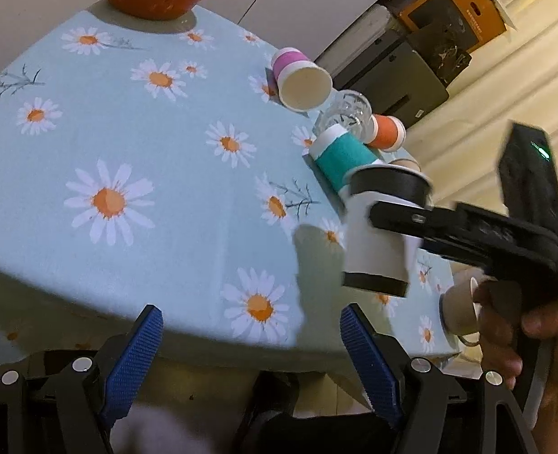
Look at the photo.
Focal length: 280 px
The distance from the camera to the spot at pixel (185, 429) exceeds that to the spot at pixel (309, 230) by 168 mm.
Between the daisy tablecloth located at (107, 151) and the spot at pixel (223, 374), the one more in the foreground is the daisy tablecloth located at (107, 151).
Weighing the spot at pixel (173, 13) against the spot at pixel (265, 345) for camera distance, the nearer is the spot at pixel (265, 345).
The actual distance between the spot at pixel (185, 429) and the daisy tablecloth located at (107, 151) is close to 560 mm.
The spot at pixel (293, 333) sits 217 mm from the camera.
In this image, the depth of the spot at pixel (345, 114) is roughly 357 mm.
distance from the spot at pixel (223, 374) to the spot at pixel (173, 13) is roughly 692 mm
